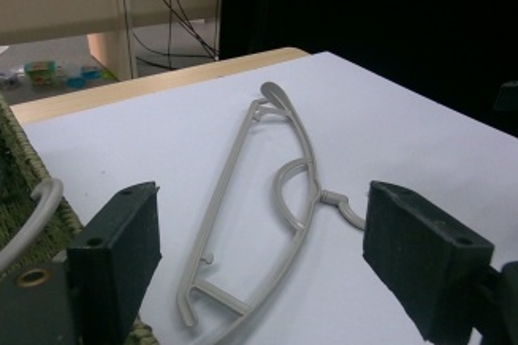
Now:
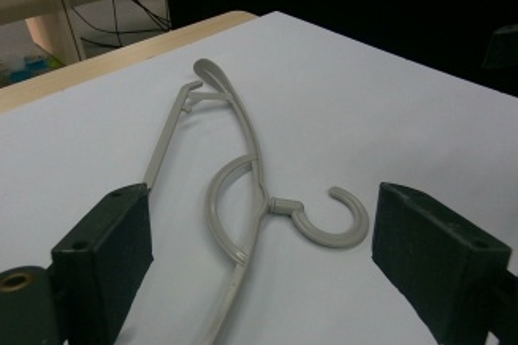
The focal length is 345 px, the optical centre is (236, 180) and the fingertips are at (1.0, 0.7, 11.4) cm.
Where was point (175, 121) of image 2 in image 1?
[247, 126]
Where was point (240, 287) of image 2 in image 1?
[300, 246]
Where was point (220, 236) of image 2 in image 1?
[284, 210]
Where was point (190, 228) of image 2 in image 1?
[259, 204]
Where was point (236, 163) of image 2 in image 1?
[295, 163]
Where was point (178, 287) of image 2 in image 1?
[252, 241]
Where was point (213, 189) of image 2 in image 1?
[277, 178]
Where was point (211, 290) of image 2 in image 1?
[277, 246]
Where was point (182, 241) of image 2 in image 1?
[254, 212]
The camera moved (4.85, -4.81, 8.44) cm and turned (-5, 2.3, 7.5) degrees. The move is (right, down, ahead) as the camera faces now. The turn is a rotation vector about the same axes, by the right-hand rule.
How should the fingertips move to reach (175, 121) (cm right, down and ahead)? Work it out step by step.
Same point in image 1: (247, 126)
Lens distortion: small
With the camera's turn undone = (247, 126) rotated by (5, -2.3, -7.5) degrees = (224, 95)
Disparity in x = 224 - 175 = 49 px
Pixels from centre = 224 - 236 = -12 px
Depth = (focal length * move right - pixels from centre * move ahead) / disparity = (345 * 4.85 - (-12) * 8.44) / 49 = (1673.25 - (-101.28)) / 49 = 1774.53 / 49 = 36.2 cm
Right of the camera = (x - centre x) * depth / focal length = (175 - 236) * 36.2 / 345 = -6.4 cm
Down from the camera = (y - centre y) * depth / focal length = (121 - 180) * 36.2 / 345 = -6.2 cm
From the fingertips = (right, down, depth) - fingertips = (-6.4, -6.2, 36.2) - (1.0, 0.7, 11.4) = (-7.4, -6.9, 24.8) cm
Between the fingers? no
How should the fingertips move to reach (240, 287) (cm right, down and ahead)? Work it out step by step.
Same point in image 1: (300, 246)
Lens distortion: small
With the camera's turn undone = (300, 246) rotated by (5, -2.3, -7.5) degrees = (291, 207)
Disparity in y = 207 - 287 = -80 px
Pixels from centre = 207 - 180 = 27 px
Depth = (focal length * move down - pixels from centre * move ahead) / disparity = (345 * (-4.81) - 27 * 8.44) / (-80) = (-1659.45 - 227.88) / (-80) = -1887.33 / (-80) = 23.6 cm
Right of the camera = (x - centre x) * depth / focal length = (240 - 236) * 23.6 / 345 = 0.3 cm
Down from the camera = (y - centre y) * depth / focal length = (287 - 180) * 23.6 / 345 = 7.3 cm
From the fingertips = (right, down, depth) - fingertips = (0.3, 7.3, 23.6) - (1.0, 0.7, 11.4) = (-0.7, 6.6, 12.2) cm
Between the fingers? no
